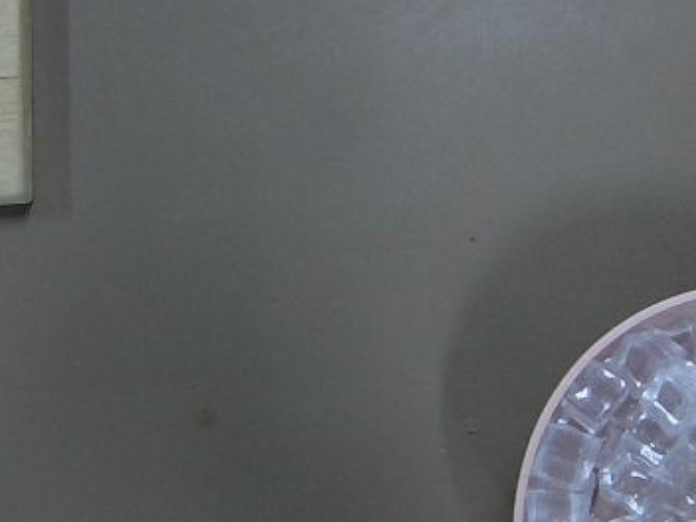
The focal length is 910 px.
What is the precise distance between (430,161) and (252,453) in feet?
0.57

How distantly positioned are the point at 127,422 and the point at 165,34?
0.668ft

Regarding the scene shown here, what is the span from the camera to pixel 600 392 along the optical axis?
39.2cm

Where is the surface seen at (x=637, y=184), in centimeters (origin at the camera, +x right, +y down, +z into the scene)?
(14.9, -3.9, 46.5)

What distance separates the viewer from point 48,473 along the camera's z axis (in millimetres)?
471

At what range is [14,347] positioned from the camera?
478 mm

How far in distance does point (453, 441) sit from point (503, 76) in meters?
0.19

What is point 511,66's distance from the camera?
18.68 inches

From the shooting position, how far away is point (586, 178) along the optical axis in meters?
0.47

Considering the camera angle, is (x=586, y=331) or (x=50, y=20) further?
(x=50, y=20)

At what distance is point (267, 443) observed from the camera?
0.47m

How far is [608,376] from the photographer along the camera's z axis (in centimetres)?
39.1

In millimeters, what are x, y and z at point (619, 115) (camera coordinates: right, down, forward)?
(142, -76, 469)

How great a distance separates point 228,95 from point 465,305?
16.6 centimetres

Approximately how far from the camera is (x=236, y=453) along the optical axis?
1.530 feet

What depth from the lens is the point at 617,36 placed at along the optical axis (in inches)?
18.59

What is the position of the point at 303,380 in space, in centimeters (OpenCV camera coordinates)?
(-2.2, 6.0, 46.8)

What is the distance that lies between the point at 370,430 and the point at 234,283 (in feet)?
0.33

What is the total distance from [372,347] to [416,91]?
135mm
